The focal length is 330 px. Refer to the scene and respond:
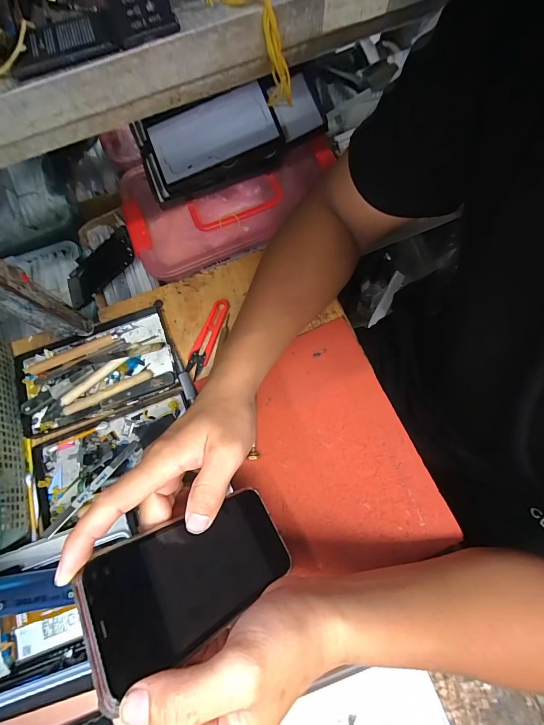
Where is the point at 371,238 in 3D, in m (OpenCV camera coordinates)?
(0.107, -0.133, 0.350)

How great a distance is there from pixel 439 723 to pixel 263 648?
0.812ft

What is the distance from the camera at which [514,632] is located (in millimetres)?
232

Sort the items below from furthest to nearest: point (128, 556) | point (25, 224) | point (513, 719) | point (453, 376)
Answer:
point (25, 224)
point (453, 376)
point (513, 719)
point (128, 556)

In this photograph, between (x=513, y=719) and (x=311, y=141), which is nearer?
(x=513, y=719)

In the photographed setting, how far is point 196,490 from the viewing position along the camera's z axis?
225 millimetres

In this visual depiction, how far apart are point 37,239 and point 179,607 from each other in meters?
0.600

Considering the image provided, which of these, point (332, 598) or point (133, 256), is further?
point (133, 256)

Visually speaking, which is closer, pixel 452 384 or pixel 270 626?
pixel 270 626

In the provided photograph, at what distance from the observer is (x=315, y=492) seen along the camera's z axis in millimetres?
333

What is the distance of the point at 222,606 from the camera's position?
0.729 ft

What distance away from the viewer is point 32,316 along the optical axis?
1.082ft

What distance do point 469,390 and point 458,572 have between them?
27.5 cm

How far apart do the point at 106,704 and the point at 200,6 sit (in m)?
0.397

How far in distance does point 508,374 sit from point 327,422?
0.280m

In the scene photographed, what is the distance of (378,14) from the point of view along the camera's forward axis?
0.224m

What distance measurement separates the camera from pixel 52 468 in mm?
358

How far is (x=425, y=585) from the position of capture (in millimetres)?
243

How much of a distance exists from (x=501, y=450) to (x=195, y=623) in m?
0.416

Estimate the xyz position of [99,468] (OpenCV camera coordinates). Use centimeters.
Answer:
(-18.5, 11.4, 35.1)

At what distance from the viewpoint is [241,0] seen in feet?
0.649

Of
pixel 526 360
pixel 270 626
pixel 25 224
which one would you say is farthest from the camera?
pixel 25 224

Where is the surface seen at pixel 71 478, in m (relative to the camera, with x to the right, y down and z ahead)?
(-0.218, 0.126, 0.354)
